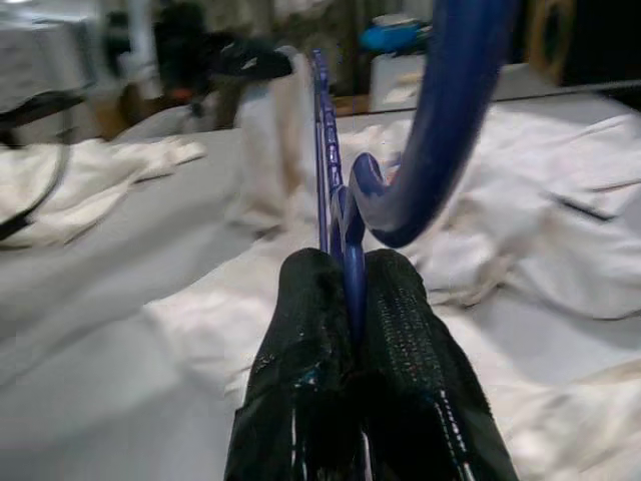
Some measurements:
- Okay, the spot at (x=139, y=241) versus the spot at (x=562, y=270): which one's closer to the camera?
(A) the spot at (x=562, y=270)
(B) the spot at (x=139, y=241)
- (A) the spot at (x=562, y=270)
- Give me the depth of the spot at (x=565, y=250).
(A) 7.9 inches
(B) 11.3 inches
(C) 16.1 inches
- (B) 11.3 inches
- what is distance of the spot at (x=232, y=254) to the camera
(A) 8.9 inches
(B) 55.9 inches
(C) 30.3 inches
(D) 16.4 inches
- (D) 16.4 inches
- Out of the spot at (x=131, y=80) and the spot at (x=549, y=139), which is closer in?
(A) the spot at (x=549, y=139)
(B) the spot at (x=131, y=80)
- (B) the spot at (x=131, y=80)
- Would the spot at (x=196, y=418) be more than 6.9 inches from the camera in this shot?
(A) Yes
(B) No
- (A) Yes
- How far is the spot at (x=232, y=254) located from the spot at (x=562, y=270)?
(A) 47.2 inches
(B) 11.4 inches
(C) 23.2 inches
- (B) 11.4 inches
